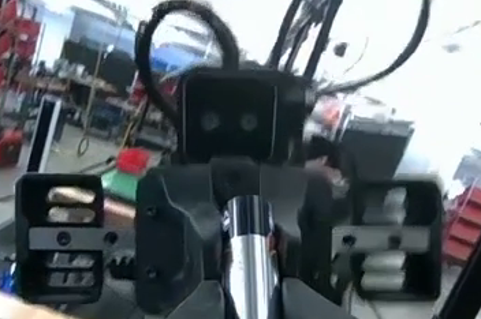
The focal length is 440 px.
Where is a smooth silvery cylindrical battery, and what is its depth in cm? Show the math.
Pixel: (249, 270)
Edges: (226, 285), (278, 282)
Size in the image = sqrt((278 - 226)^2 + (285 - 282)^2) = 52 px
Physical size ≈ 1.2 cm
Distance = focal length * physical size / size in the image = 440 * 1.2 / 52 = 10.2 cm
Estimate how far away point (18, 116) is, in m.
4.745
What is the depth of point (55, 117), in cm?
384.6
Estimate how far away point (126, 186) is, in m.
2.052
